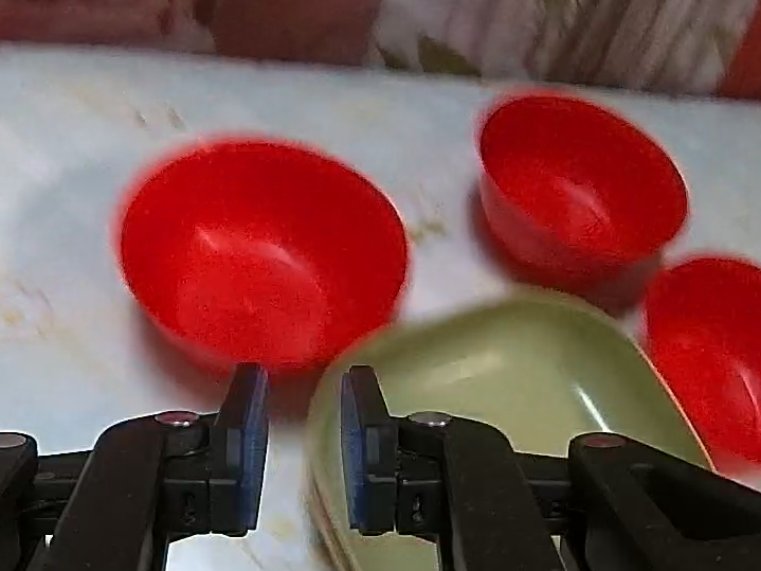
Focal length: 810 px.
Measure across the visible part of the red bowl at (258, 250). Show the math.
Physical span ≈ 10.7 cm
Edges: (117, 253), (407, 258)
Span in the image = √((407 - 117)² + (258 - 253)²) = 290 px
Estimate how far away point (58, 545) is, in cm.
6.8
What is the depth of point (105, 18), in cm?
50.9
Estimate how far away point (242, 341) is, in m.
0.30
